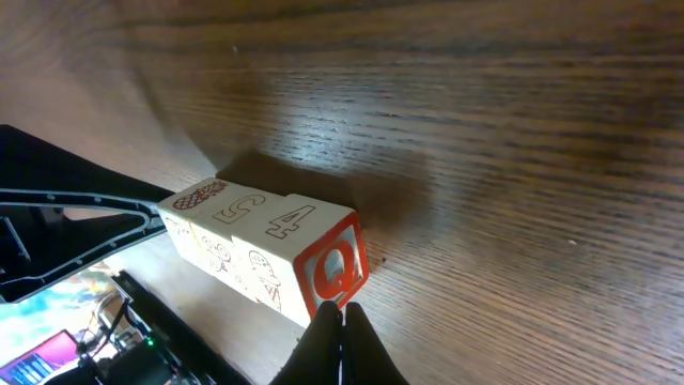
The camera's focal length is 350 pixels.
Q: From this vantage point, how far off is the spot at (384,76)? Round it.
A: about 3 in
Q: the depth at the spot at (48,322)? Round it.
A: about 81 in
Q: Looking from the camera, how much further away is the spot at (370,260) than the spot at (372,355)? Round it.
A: about 2 in
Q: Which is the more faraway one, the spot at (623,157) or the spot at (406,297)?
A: the spot at (406,297)
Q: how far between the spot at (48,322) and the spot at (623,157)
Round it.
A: about 110 in
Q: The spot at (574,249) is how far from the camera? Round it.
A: about 3 in
